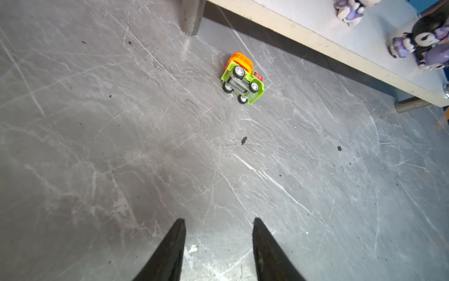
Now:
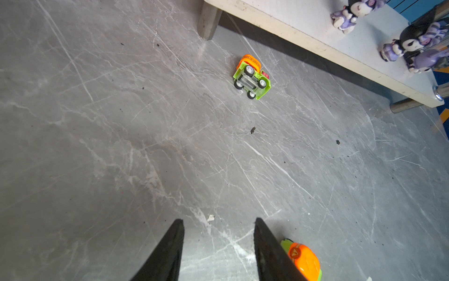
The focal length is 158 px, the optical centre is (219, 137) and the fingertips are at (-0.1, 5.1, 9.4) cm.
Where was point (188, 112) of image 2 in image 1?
[166, 123]
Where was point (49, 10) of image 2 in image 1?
out of view
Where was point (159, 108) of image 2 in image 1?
[130, 120]
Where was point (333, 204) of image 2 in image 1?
[333, 220]
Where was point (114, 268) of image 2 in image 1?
out of view
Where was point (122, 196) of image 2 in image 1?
[82, 232]
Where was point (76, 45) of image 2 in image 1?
[22, 45]
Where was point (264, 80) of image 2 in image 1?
[257, 83]
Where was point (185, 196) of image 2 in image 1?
[161, 225]
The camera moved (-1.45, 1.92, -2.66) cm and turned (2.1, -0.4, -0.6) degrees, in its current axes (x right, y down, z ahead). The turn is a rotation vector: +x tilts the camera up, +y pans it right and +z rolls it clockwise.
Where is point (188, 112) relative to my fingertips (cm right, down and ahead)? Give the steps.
In image 1: (166, 123)
Lens distortion: small
With the camera's turn undone = (166, 123) rotated by (-2.1, 0.4, 0.6) degrees = (167, 128)
Shift in x = 167 - 188 = -21 px
Pixels from centre = 167 - 219 = -52 px
Depth = (focal length · move right - pixels from centre · move ahead) / shift = (158 · (-1.45) - (-52) · (-2.66)) / (-21) = (-229.1 - 138.32) / (-21) = -367.42 / (-21) = 17.5 cm
Right of the camera ≈ -3.4 cm
Down from the camera ≈ -2.6 cm
From the fingertips = (right, down, depth) - fingertips = (-3.4, -2.6, 17.5) - (-0.1, 5.1, 9.4) = (-3.3, -7.7, 8.1) cm
If I closed now, would that point be between the fingertips? no
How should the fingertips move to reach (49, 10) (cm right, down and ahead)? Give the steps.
In image 1: out of view, so can't triangulate
Estimated depth ≈ 15.6 cm
Right of the camera ≈ -16.9 cm
Down from the camera ≈ -11.8 cm
From the fingertips = (right, down, depth) - fingertips = (-16.9, -11.8, 15.6) - (-0.1, 5.1, 9.4) = (-16.8, -16.9, 6.2) cm
If I closed now, would that point be between the fingertips? no
